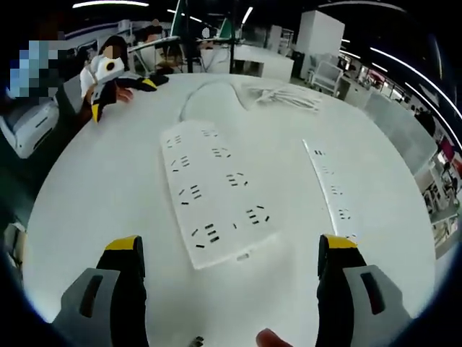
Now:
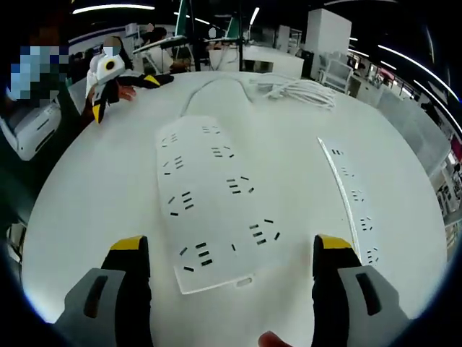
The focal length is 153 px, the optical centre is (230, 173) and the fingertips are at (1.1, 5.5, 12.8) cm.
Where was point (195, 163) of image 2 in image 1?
[199, 162]
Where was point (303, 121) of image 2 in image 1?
[290, 124]
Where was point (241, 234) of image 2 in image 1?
[239, 216]
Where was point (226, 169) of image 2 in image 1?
[225, 167]
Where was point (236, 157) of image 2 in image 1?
[232, 157]
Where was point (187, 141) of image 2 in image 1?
[190, 143]
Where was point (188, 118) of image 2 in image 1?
[189, 122]
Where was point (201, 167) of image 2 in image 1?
[204, 165]
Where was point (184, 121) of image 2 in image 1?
[185, 125]
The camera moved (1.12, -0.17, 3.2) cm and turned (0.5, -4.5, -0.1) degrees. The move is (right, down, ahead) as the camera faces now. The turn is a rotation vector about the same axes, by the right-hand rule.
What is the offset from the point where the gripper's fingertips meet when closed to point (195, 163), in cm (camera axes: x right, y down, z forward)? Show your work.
Same point in image 1: (199, 162)
Lens distortion: small
Corrected for the turn = (199, 162) rotated by (-0.5, 4.5, 0.1) degrees = (211, 163)
Shift in x = 211 - 195 = 16 px
Pixels from centre = 211 - 230 = -19 px
Depth = (focal length × move right - pixels from centre × move ahead) / shift = (153 × 1.12 - (-19) × 3.2) / 16 = (171.36 - (-60.8)) / 16 = 232.16 / 16 = 14.5 cm
Right of the camera ≈ -3.5 cm
Down from the camera ≈ -0.9 cm
From the fingertips = (right, down, depth) - fingertips = (-3.5, -0.9, 14.5) - (1.1, 5.5, 12.8) = (-4.6, -6.4, 1.7) cm
Would the fingertips close on that exact spot? no
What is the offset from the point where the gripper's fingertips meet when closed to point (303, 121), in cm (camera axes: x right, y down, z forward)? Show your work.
Same point in image 1: (290, 124)
Lens distortion: too large to triangulate
Depth by eye ≈ 26.3 cm
Right of the camera ≈ 14.2 cm
Down from the camera ≈ -10.2 cm
From the fingertips = (right, down, depth) - fingertips = (14.2, -10.2, 26.3) - (1.1, 5.5, 12.8) = (13.1, -15.7, 13.5) cm
Would the fingertips close on that exact spot? no
